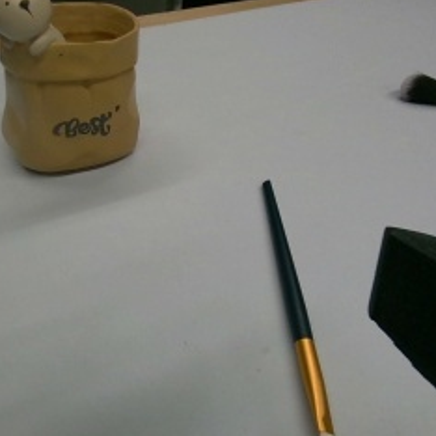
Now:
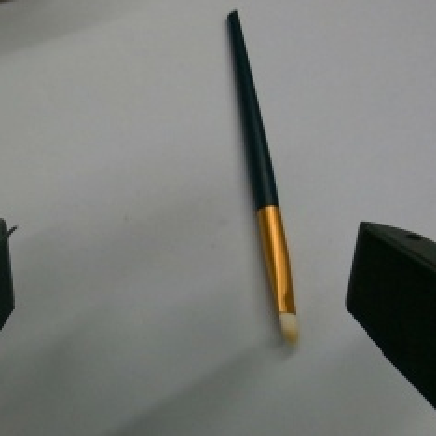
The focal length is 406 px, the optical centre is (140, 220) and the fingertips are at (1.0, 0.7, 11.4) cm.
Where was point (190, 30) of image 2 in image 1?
[232, 196]
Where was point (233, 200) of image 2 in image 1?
[274, 335]
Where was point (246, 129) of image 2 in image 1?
[282, 276]
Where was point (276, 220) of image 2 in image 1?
[311, 351]
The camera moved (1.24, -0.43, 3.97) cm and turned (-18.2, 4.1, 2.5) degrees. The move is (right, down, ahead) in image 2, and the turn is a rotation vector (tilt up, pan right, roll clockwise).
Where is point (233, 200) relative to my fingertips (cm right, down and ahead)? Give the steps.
Same point in image 1: (274, 335)
Lens distortion: small
With the camera's turn undone = (274, 335) rotated by (18.2, -4.1, -2.5) degrees = (240, 197)
Disparity in x = 240 − 233 = 7 px, too small to triangulate
Depth by eye ≈ 14.3 cm
Right of the camera = (x − centre x) × depth ÷ focal length = (233 − 140) × 14.3 ÷ 406 = 3.3 cm
Down from the camera = (y − centre y) × depth ÷ focal length = (200 − 220) × 14.3 ÷ 406 = -0.7 cm
From the fingertips = (right, down, depth) − fingertips = (3.3, -0.7, 14.3) − (1.0, 0.7, 11.4) = (2.3, -1.4, 2.9) cm
Is that point where the fingertips would close? no
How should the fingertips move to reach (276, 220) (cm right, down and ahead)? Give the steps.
Same point in image 1: (311, 351)
Lens distortion: small
With the camera's turn undone = (311, 351) rotated by (18.2, -4.1, -2.5) degrees = (273, 210)
Disparity in y = 210 − 220 = -10 px
Pixels from centre = 210 − 220 = -10 px
Depth = (focal length × move down − pixels from centre × move ahead) ÷ disparity = (406 × (-0.43) − (-10) × 3.97) ÷ (-10) = (-174.58 − (-39.7)) ÷ (-10) = -134.88 ÷ (-10) = 13.5 cm
Right of the camera = (x − centre x) × depth ÷ focal length = (276 − 140) × 13.5 ÷ 406 = 4.5 cm
Down from the camera = (y − centre y) × depth ÷ focal length = (220 − 220) × 13.5 ÷ 406 = 0.0 cm
From the fingertips = (right, down, depth) − fingertips = (4.5, 0.0, 13.5) − (1.0, 0.7, 11.4) = (3.5, -0.7, 2.1) cm
Is that point where the fingertips would close? no
